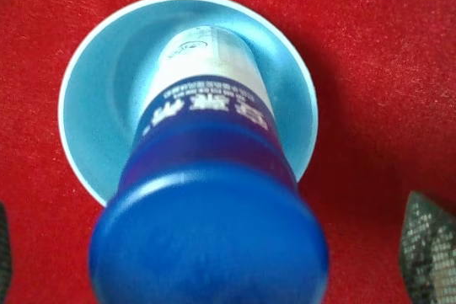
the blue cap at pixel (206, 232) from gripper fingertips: 0.8 inches
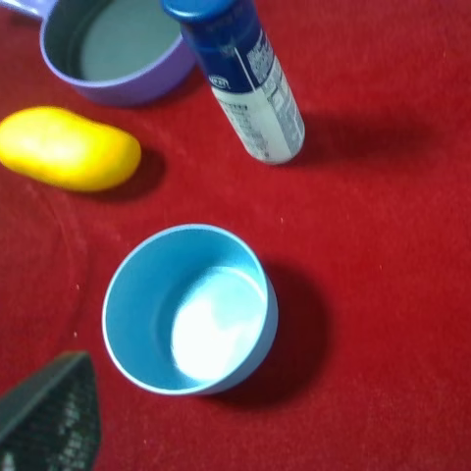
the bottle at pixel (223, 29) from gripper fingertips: 10.4 inches
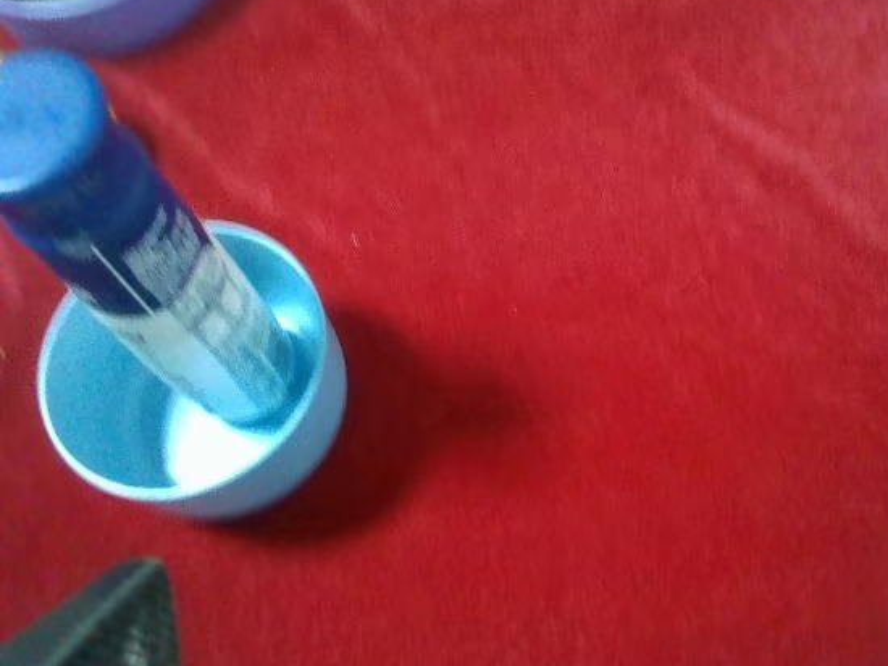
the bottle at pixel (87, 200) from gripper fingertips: 8.5 inches
